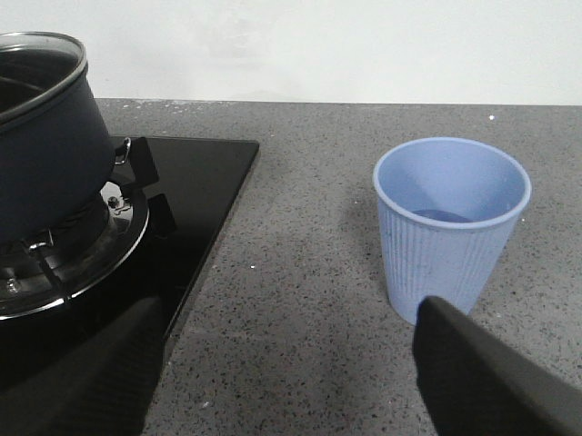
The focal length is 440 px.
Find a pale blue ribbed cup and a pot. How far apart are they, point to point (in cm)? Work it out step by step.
Pale blue ribbed cup: pixel (453, 194), depth ≈ 29.2 cm
Pot: pixel (57, 153), depth ≈ 28.9 cm
Gap in the image plane ≈ 25.8 cm
Depth gap = 29.2 − 28.9 = 0.3 cm
Straight-line distance = √(gap in the image plane² + depth gap²) = √(25.8² + 0.3²) = 25.8 cm
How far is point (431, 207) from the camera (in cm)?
30.4
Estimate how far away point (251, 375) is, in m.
0.282
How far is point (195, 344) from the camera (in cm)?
30.2
